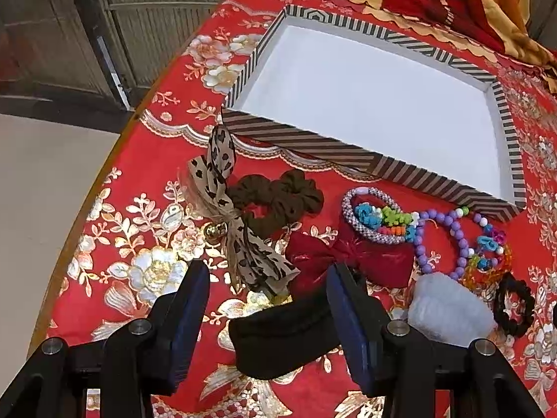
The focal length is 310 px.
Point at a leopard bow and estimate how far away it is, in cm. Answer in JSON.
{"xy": [260, 268], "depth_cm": 21.1}
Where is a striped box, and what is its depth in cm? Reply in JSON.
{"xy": [393, 170], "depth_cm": 26.0}
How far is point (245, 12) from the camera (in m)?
0.411
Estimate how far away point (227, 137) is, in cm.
23.3
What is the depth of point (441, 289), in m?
0.195
